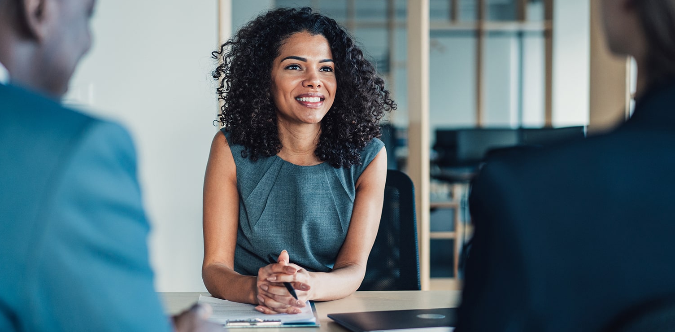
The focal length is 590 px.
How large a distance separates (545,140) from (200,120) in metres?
1.78

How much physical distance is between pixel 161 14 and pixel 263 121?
1223 millimetres

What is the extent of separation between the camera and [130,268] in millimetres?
506

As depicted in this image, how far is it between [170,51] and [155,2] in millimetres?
235

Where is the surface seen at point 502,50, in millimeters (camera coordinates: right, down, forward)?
(2264, -1578, 8072)

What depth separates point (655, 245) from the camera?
0.54m

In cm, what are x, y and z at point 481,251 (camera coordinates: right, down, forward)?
(14, 8, 59)

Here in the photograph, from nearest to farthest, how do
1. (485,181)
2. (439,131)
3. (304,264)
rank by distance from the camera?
(485,181)
(304,264)
(439,131)

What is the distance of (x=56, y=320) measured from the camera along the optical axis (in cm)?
48

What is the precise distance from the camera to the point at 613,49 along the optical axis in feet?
2.15

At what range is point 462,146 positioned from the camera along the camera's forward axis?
5.69m

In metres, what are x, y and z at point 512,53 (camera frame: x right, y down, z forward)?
(2.38, -1.53, 8.02)

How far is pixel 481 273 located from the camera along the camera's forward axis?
0.59 metres

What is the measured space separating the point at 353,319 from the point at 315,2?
24.6ft

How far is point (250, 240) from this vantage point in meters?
1.67

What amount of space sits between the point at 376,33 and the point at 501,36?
5.59ft

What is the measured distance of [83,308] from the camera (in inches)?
19.0

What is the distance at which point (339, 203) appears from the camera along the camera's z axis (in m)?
1.73

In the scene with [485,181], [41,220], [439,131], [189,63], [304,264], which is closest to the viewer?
[41,220]

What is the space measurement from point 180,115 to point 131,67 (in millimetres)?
309

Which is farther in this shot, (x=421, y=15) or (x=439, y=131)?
(x=439, y=131)

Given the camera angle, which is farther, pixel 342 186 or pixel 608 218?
pixel 342 186

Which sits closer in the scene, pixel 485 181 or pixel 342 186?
pixel 485 181
